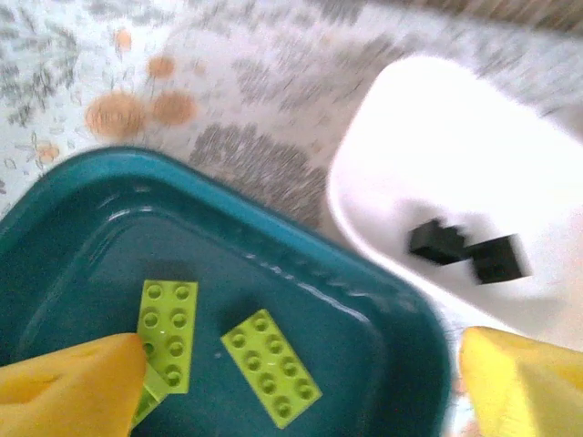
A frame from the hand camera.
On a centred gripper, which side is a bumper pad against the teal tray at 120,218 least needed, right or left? Right
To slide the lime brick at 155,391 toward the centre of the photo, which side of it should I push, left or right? Left
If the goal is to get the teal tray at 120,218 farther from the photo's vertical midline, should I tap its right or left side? Right
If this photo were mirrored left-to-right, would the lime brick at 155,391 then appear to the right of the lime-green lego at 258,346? Yes
